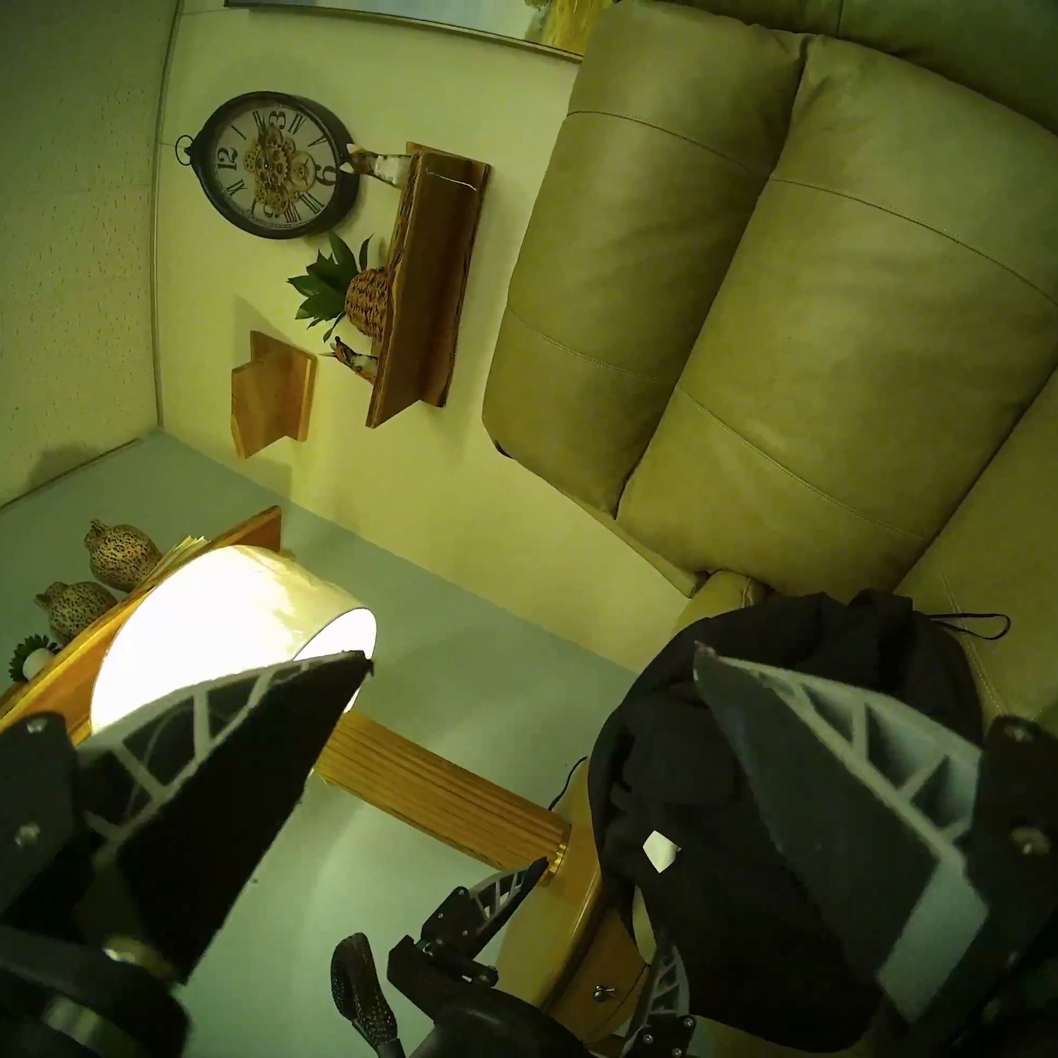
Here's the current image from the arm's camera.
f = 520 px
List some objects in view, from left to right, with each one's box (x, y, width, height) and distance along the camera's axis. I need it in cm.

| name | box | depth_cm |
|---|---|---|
| patterned decorative vase | [35, 582, 81, 63] | 104.7 |
| patterned decorative vase | [84, 520, 78, 72] | 119.5 |
| table lamp | [91, 546, 286, 187] | 73.9 |
| round wall clock | [186, 92, 173, 147] | 121.6 |
| framed picture | [225, 0, 389, 57] | 87.1 |
| brown wooden wall shelf | [231, 331, 86, 127] | 149.1 |
| green potted plant | [288, 233, 103, 111] | 121.8 |
| brown wooden wall shelf | [366, 143, 125, 285] | 107.7 |

